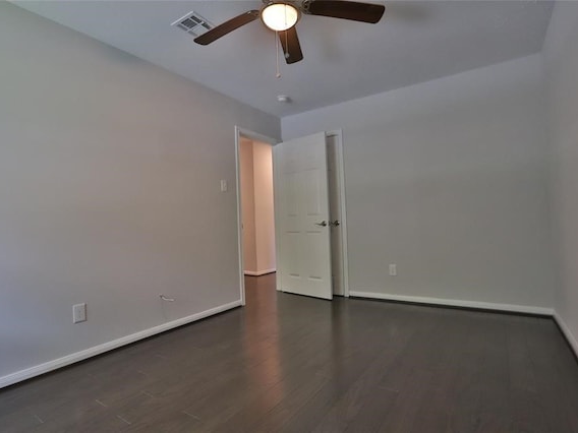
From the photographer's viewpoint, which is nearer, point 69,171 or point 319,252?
point 69,171

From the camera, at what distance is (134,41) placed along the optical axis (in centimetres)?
241

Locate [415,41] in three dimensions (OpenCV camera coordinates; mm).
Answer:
(1014, -1406, 2556)

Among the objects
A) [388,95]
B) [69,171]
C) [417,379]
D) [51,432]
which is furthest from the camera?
[388,95]

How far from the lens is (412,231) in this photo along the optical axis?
3.44 meters

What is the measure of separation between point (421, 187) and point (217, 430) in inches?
115

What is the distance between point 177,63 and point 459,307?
3532mm

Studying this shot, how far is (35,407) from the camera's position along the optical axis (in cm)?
166

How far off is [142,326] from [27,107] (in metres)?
1.80

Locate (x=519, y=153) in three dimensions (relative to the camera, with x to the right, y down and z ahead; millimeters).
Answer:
(2109, -572, 2939)

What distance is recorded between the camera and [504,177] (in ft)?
9.83

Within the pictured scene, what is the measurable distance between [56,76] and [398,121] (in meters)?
3.13

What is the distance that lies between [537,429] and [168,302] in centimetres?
259

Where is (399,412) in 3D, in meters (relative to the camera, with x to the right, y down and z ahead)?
(0.53, 0.94, 1.53)

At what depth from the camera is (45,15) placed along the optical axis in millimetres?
2088

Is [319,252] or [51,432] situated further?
[319,252]

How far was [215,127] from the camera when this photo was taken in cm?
335

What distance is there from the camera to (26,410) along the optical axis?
1638 mm

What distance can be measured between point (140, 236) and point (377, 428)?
2.17 metres

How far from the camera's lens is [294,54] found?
2.13 meters

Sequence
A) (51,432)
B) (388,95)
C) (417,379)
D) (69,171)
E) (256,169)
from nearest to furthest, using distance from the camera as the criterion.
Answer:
(51,432), (417,379), (69,171), (388,95), (256,169)

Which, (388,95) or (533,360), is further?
(388,95)

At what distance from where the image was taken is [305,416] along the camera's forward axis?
4.98 ft
